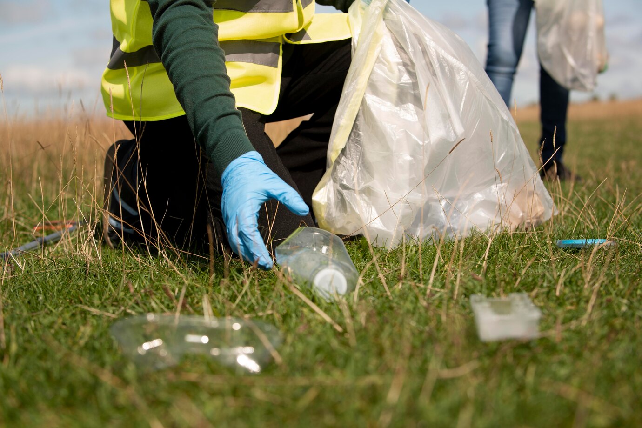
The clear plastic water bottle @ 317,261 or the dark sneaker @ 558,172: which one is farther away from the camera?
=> Looking at the clear plastic water bottle @ 317,261 and the dark sneaker @ 558,172, the one further back is the dark sneaker.
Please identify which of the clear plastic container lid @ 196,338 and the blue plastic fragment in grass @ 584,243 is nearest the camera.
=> Looking at the clear plastic container lid @ 196,338 and the blue plastic fragment in grass @ 584,243, what sits nearer the lens is the clear plastic container lid.
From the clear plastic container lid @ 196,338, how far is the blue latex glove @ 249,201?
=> Measured in 3D, the distance from the clear plastic container lid @ 196,338 to the blue latex glove @ 249,201 is 0.27 meters.
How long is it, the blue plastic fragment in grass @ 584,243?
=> From one end to the other, the blue plastic fragment in grass @ 584,243 is roughly 0.11 meters.
